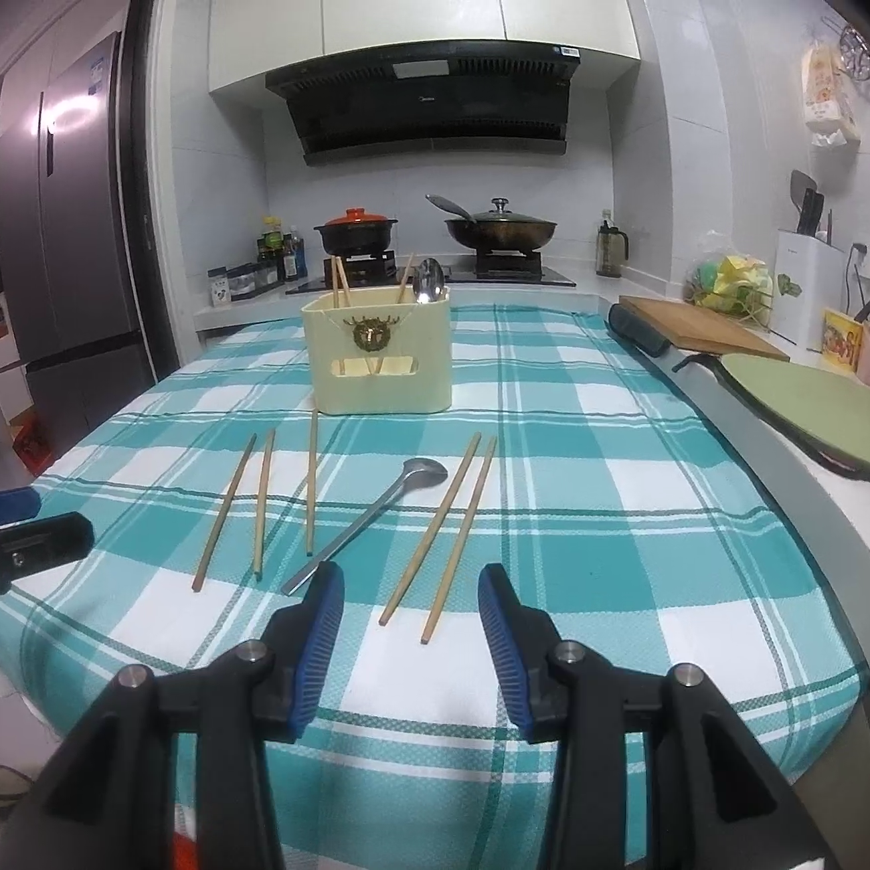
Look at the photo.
the cream utensil holder @ <409, 336> how wide
~6.1in.
Camera distance of the wooden cutting board @ <692, 327>?
~19.1in.
distance the wooden cutting board @ <692, 327> and the cream utensil holder @ <409, 336>
~17.2in.
